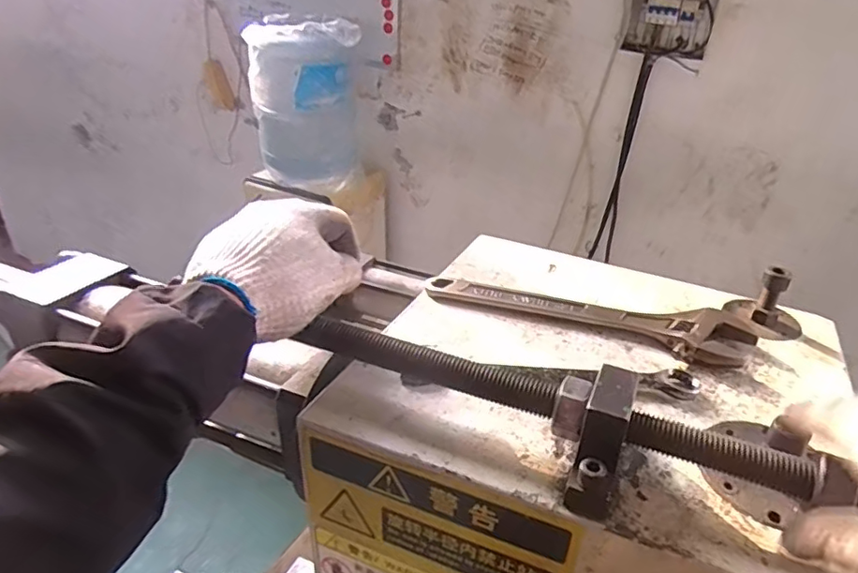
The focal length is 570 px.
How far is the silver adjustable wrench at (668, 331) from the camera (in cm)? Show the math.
Opposite edges: (434, 278), (755, 346)
True span parallel to the image plane ≈ 29.7 cm
Span in pixels = √((755 − 434)² + (346 − 278)²) = 328 px
Depth = focal length × true span ÷ span in pixels = 570 × 29.7 ÷ 328 = 51.6 cm
